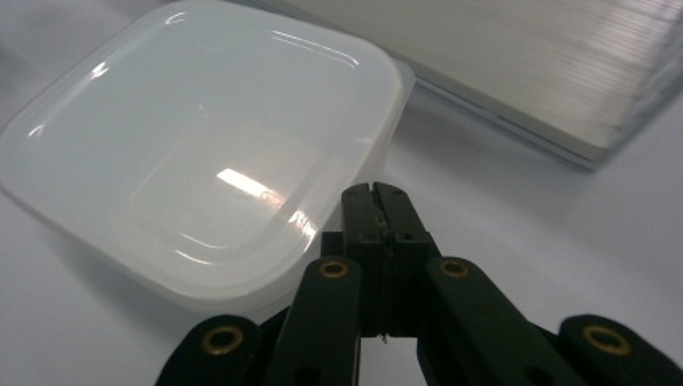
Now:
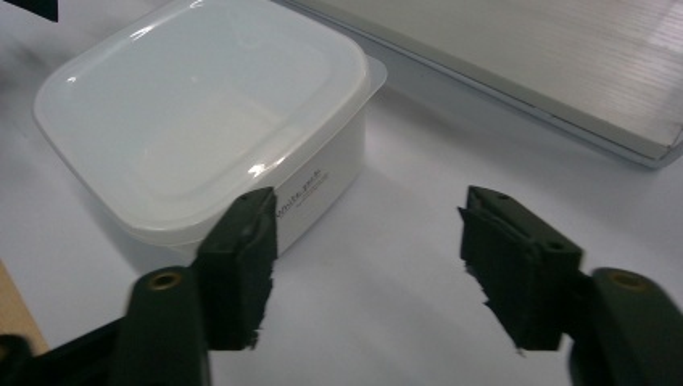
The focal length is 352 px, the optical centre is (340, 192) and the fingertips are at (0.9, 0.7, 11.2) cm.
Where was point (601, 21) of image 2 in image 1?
[546, 23]
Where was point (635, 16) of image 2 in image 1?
[577, 19]
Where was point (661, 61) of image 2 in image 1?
[599, 64]
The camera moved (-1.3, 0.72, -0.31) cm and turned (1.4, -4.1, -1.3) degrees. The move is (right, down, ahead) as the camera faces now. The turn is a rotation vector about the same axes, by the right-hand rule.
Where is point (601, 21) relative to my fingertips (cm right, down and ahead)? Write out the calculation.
Same point in image 1: (546, 23)
Lens distortion: small
With the camera's turn undone = (546, 23) rotated by (-1.4, 4.1, 1.3) degrees = (583, 31)
Parallax in x = 583 − 601 = -18 px
Pixels from centre = 583 − 340 = 243 px
Depth = (focal length × move right − pixels from centre × move ahead) ÷ parallax = (352 × (-1.3) − 243 × (-0.31)) ÷ (-18) = (-457.6 − (-75.33)) ÷ (-18) = -382.27 ÷ (-18) = 21.2 cm
Right of the camera ≈ 15.9 cm
Down from the camera ≈ -10.5 cm
From the fingertips = (right, down, depth) − fingertips = (15.9, -10.5, 21.2) − (0.9, 0.7, 11.2) = (15.0, -11.2, 10.0) cm
If I closed now, would that point be between the fingertips? no
